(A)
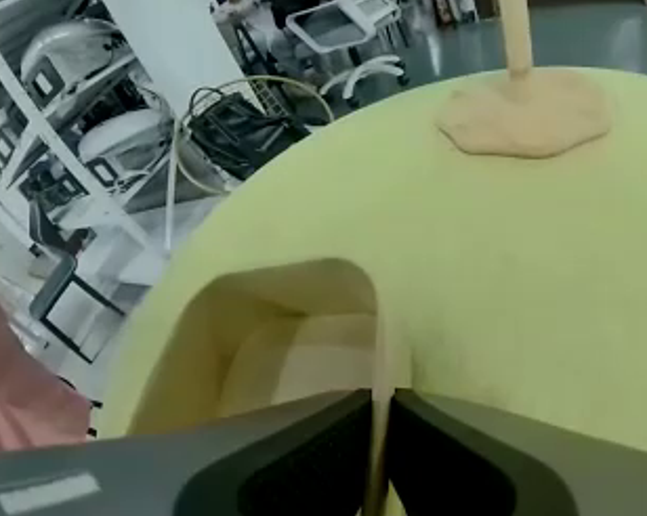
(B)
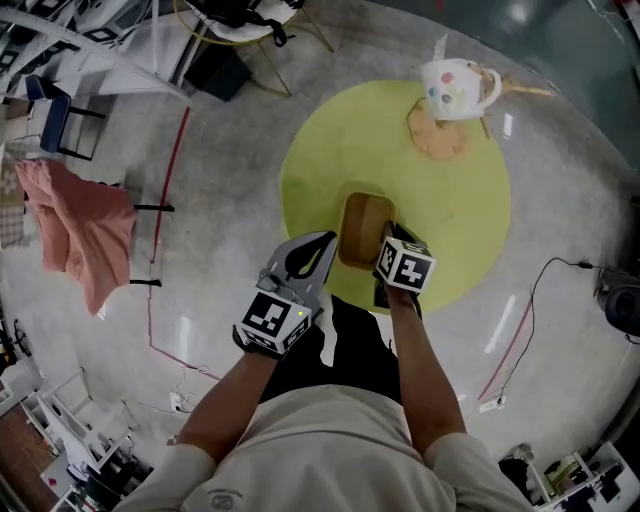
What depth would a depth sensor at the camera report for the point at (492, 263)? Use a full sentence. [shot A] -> The depth of the point at (492, 263) is 16.1 centimeters.
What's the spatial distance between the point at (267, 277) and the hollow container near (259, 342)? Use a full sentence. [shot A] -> The distance separating the point at (267, 277) and the hollow container near (259, 342) is roughly 4.4 centimeters.
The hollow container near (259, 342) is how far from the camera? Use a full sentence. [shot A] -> The hollow container near (259, 342) lies at roughly 18.3 centimeters from the camera.
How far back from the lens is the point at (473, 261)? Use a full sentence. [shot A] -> The depth at the point at (473, 261) is 16.8 centimeters.
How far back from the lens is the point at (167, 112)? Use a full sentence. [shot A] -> The point at (167, 112) is at a depth of 122.9 centimeters.
